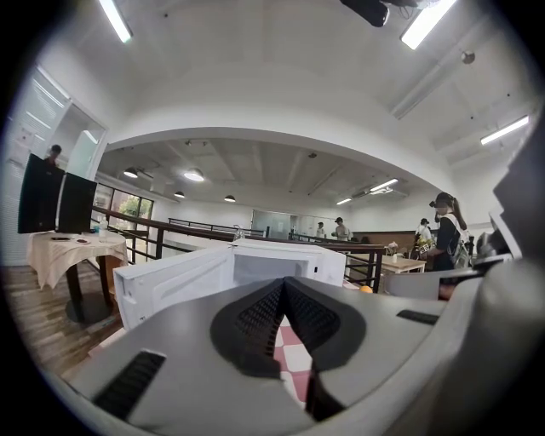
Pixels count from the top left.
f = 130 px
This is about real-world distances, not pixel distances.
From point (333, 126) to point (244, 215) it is 3.85 m.
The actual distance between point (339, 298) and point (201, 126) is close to 1.88 m.
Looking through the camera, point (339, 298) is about 0.07 m away.
